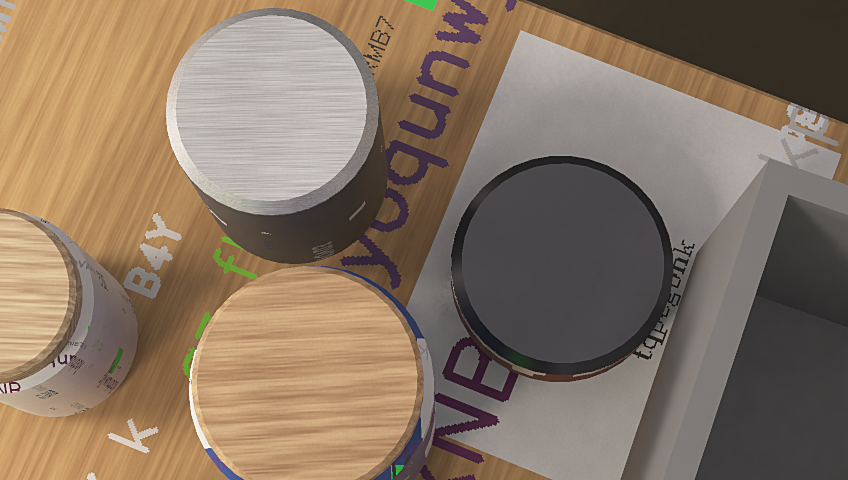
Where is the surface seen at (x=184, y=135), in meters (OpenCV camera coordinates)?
(-0.082, -0.036, 0.639)

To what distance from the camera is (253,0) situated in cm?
76.3

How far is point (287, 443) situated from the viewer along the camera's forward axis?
0.589 meters

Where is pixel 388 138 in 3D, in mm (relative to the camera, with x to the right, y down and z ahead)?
(-14, -41, 751)

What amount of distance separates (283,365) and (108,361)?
0.392 ft

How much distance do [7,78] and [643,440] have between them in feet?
0.973

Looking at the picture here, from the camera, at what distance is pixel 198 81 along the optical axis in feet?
2.109

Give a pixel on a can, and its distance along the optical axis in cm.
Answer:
[280, 134], 63.9 cm

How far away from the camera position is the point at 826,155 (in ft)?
2.455

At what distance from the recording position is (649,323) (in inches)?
27.68

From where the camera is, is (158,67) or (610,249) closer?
(610,249)

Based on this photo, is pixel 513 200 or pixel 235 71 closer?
pixel 235 71

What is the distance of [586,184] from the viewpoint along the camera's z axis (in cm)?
71.1

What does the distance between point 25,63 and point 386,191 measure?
0.157 m

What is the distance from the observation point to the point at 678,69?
755mm

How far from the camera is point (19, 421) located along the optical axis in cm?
73.3

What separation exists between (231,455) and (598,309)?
176mm
